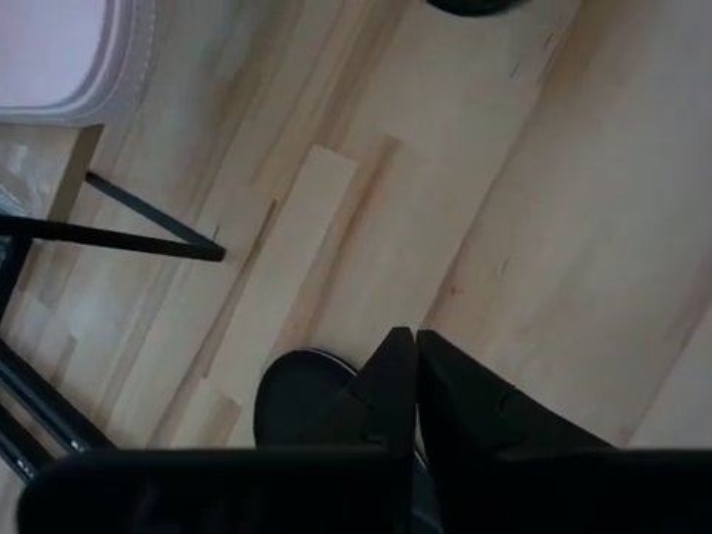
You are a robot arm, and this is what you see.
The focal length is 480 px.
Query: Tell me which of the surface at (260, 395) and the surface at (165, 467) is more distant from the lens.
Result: the surface at (260, 395)
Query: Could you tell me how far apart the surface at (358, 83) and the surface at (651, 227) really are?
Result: 22 cm
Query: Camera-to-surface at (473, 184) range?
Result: 31 cm
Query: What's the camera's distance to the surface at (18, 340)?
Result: 48 cm
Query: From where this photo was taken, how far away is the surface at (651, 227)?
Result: 27 cm
